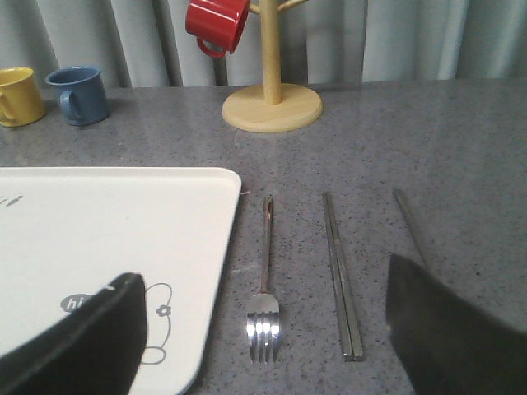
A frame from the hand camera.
fingertip distance (the tray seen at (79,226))	34cm
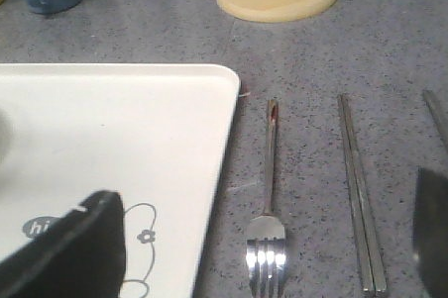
fingertip distance (the tray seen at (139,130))	31cm
